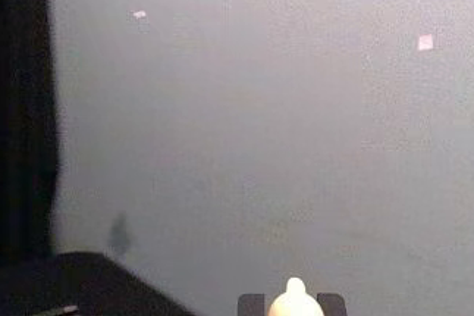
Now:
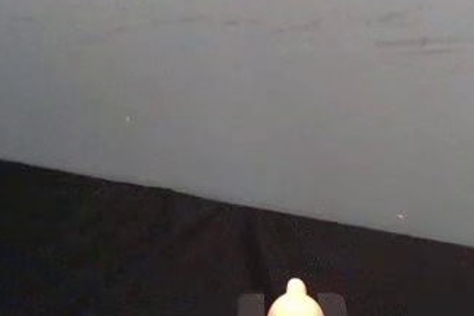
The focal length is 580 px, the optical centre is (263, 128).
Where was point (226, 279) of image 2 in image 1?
out of view
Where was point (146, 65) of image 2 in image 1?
[314, 261]
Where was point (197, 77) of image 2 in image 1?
[362, 292]
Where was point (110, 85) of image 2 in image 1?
[274, 265]
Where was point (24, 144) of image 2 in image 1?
[175, 280]
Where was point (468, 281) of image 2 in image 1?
out of view
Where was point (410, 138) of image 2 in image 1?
out of view
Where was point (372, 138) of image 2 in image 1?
out of view
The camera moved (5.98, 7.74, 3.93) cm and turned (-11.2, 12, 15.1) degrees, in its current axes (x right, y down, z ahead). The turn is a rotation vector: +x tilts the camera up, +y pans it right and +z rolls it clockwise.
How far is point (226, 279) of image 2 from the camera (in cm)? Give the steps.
Same point in image 1: out of view, so can't triangulate
Depth by eye ≈ 44.2 cm
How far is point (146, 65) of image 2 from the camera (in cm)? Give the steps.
Same point in image 1: (314, 261)
Lens distortion: small
Without the rotation = (314, 261) rotated by (11.2, -12, -15.1) degrees = (211, 145)
Parallax in y = 145 - 65 = 80 px
Pixels from centre = 145 - 128 = 17 px
Depth = (focal length · move down - pixels from centre · move ahead) / parallax = (580 · 7.74 - 17 · 3.93) / 80 = (4489.2 - 66.81) / 80 = 4422.39 / 80 = 55.3 cm
